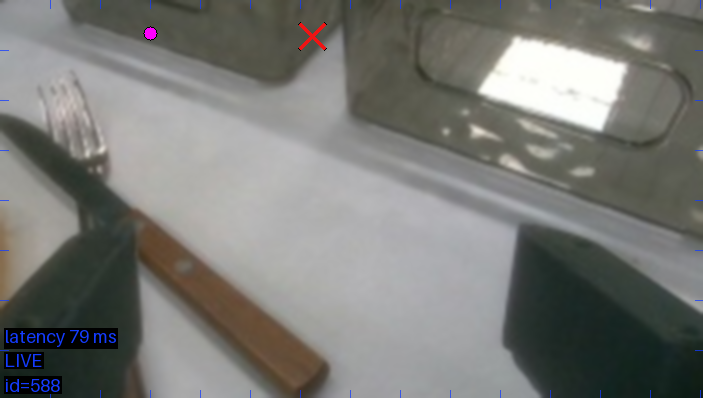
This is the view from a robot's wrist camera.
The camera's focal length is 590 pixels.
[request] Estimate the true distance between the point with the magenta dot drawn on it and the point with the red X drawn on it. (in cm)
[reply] 8.6 cm
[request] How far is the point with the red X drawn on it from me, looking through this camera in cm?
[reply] 28.2 cm
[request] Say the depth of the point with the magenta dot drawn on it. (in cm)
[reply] 29.4 cm
